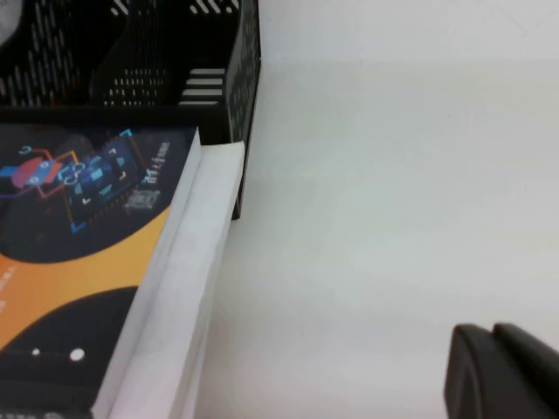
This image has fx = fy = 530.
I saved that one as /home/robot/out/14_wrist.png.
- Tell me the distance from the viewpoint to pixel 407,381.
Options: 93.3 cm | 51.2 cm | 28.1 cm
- 28.1 cm
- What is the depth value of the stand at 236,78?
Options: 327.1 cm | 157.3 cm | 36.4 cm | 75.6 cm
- 36.4 cm
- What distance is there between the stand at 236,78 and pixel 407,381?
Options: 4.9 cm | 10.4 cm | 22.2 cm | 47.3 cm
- 22.2 cm
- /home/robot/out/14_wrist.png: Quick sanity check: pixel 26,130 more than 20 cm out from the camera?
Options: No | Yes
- Yes
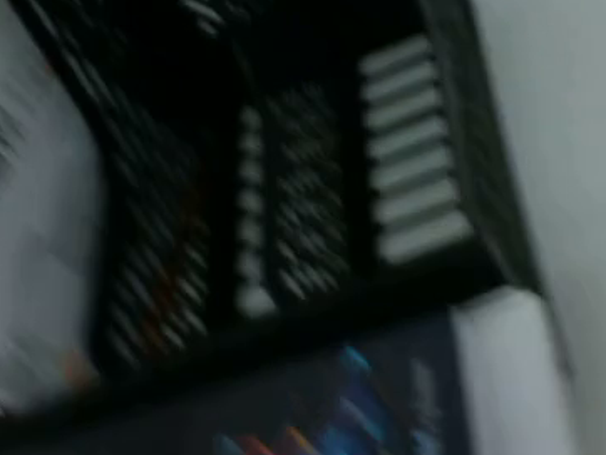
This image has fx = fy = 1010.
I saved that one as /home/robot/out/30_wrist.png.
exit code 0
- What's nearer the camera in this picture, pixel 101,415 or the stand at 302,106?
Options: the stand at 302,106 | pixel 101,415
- pixel 101,415
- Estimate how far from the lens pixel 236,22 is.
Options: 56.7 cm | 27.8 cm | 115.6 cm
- 56.7 cm
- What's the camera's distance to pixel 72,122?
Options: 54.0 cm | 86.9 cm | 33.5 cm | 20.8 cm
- 54.0 cm
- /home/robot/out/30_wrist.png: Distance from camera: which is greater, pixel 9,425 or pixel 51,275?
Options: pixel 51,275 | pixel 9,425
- pixel 51,275
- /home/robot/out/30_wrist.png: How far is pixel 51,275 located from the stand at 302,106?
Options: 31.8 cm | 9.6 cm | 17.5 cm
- 17.5 cm
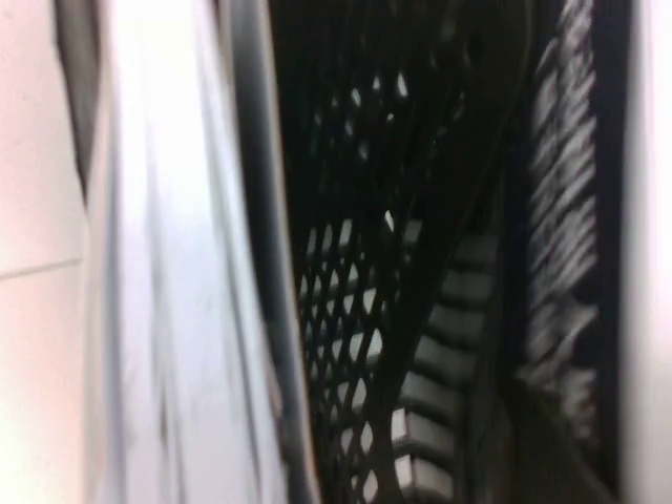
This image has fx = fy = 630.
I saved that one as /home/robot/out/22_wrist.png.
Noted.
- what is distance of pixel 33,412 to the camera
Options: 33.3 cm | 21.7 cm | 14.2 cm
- 33.3 cm
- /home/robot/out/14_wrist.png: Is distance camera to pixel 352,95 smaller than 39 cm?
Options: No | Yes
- No
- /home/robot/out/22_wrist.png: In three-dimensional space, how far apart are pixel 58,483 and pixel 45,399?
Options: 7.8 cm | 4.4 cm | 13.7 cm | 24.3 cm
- 4.4 cm
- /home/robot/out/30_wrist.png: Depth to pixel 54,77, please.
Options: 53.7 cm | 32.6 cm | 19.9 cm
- 53.7 cm
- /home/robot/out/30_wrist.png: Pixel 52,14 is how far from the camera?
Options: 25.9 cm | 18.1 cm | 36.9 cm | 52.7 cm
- 52.7 cm
